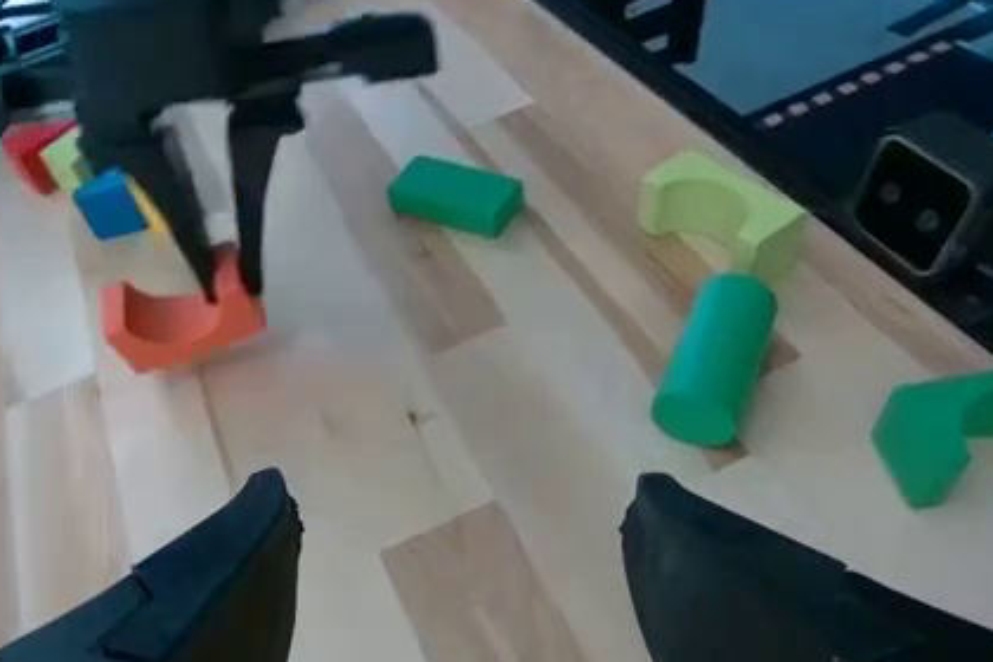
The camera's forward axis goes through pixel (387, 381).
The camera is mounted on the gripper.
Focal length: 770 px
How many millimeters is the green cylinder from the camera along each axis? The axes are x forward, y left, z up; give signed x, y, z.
(257, -106, -5)
